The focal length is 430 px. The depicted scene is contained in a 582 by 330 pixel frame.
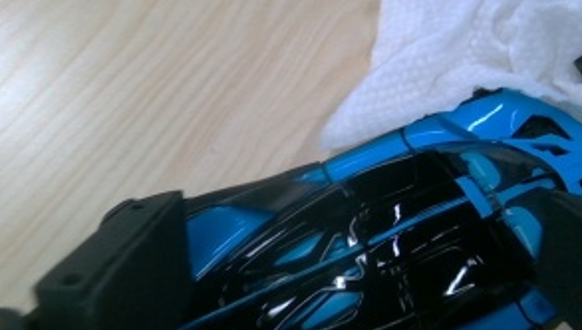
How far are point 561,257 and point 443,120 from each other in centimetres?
4.7

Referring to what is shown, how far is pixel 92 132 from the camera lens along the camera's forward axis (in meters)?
0.159

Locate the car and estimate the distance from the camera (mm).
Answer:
[378, 247], 85 mm

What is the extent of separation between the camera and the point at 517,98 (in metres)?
0.119

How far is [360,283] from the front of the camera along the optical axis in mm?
82

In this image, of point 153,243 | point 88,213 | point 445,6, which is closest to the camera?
point 153,243

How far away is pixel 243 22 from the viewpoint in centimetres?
18.7

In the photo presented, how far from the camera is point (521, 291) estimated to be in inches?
3.29

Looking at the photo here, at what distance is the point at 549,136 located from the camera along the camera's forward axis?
11.1 cm

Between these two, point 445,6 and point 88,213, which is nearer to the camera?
point 88,213

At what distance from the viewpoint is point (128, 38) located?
0.606 ft

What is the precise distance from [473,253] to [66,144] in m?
0.138

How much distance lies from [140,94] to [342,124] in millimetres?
78

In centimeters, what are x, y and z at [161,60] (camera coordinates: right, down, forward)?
(-5.1, -4.1, 17.7)

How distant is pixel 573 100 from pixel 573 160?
0.181ft

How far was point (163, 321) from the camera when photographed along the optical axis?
0.076 meters

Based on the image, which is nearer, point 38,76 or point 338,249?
point 338,249

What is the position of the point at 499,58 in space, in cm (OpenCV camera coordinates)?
(7.8, -4.0, 15.7)
